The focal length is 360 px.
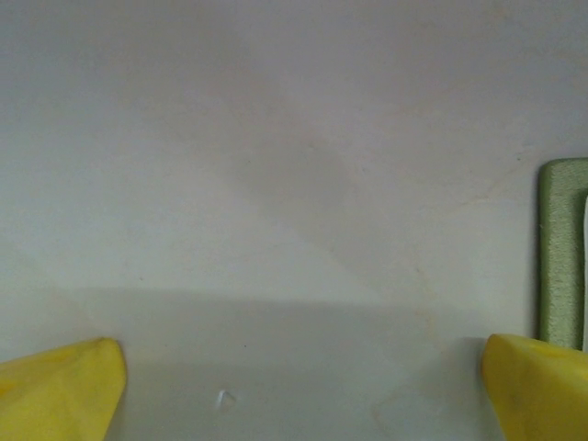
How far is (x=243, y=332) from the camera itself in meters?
0.09

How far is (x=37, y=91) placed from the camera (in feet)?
0.29

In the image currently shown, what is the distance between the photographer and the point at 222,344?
0.09m

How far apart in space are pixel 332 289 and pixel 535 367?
0.05 m

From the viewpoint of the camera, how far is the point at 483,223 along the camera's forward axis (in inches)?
3.68

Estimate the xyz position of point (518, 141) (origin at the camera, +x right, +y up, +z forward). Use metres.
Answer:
(0.058, 0.020, 0.092)

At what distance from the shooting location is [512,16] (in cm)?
9.0

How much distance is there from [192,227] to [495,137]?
81 mm

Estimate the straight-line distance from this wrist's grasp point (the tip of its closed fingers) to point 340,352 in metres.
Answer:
0.01

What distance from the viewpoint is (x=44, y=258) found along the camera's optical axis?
0.299ft

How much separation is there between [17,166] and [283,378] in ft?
0.28

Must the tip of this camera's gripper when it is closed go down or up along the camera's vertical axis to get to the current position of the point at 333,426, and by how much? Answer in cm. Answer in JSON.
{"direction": "down", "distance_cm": 2.1}

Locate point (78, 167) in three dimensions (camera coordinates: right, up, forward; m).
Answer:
(-0.054, 0.013, 0.090)

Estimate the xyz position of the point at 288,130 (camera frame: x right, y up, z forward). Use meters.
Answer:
(-0.001, 0.022, 0.090)

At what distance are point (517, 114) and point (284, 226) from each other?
66mm

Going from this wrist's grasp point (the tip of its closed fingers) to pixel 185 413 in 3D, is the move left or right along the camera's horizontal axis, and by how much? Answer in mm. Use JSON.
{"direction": "left", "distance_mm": 31}

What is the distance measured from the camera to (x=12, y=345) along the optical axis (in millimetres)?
93

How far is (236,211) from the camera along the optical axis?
0.09 meters

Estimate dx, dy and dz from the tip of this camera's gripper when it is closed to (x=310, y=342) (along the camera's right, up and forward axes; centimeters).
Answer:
(0.3, 0.3, 0.1)

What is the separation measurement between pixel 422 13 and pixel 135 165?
0.08m

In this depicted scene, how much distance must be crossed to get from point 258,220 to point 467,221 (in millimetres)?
54

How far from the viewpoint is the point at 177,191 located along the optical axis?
9.1cm
